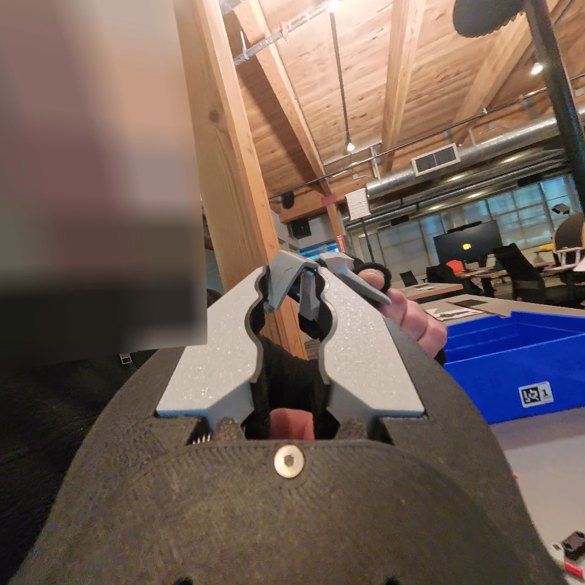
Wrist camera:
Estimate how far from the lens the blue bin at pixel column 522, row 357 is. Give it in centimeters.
33.8 centimeters
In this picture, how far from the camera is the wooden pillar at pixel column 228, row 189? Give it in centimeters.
78.6 centimeters
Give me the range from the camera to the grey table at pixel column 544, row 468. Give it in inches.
10.4 inches
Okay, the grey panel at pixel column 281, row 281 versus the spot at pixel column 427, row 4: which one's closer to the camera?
The grey panel at pixel column 281, row 281
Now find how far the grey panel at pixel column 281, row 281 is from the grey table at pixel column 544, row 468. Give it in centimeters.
36.2 centimeters
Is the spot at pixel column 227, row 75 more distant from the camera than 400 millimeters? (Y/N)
Y
